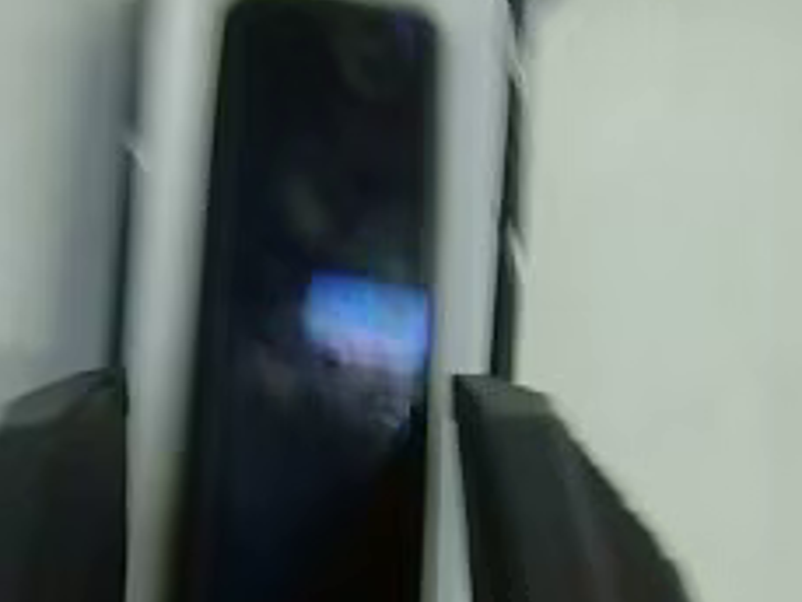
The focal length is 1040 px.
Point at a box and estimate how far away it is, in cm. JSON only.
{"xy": [176, 152], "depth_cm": 12.0}
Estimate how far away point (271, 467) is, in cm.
11.6
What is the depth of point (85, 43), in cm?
14.0
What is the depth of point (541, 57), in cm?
15.6
